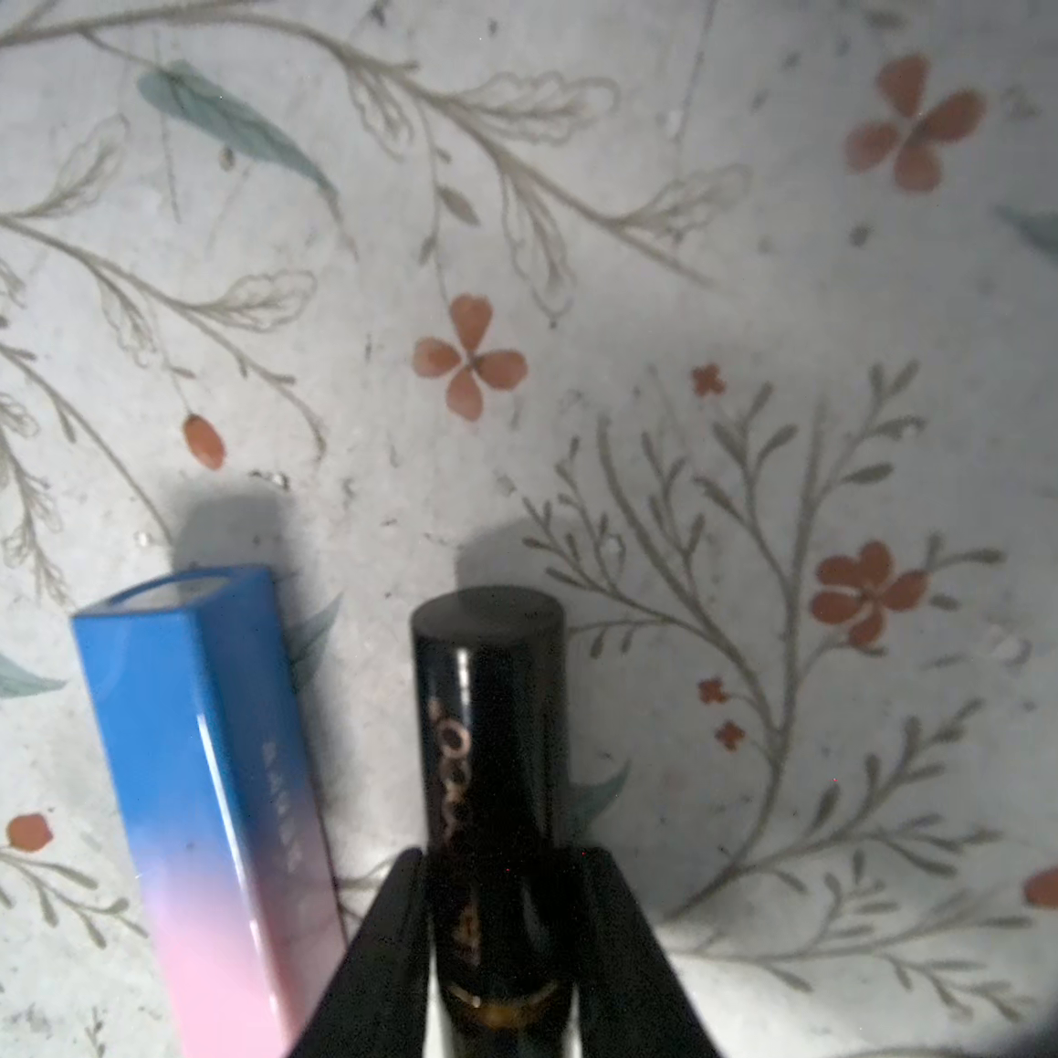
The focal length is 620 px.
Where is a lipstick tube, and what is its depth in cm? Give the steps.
Location: (505, 1029)
Opposite edges: (429, 843), (568, 839)
Size in the image = sqrt((568 - 429)**2 + (843 - 839)**2) = 139 px
Real size ~ 1.8 cm
Distance from the camera = focal length * real size / size in the image = 620 * 1.8 / 139 = 8.0 cm
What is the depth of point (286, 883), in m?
0.085
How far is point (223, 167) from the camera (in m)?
0.080
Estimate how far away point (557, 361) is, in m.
0.078
